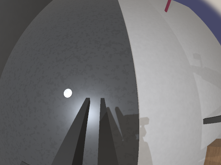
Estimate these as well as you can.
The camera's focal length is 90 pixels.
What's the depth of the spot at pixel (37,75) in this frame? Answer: About 22.9 cm
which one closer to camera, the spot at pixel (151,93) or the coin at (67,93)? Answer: The coin at (67,93)
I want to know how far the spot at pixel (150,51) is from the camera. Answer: About 119.7 cm
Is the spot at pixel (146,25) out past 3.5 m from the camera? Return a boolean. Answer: False
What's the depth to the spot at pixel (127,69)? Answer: About 23.7 cm
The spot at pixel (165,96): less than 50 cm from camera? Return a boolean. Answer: False
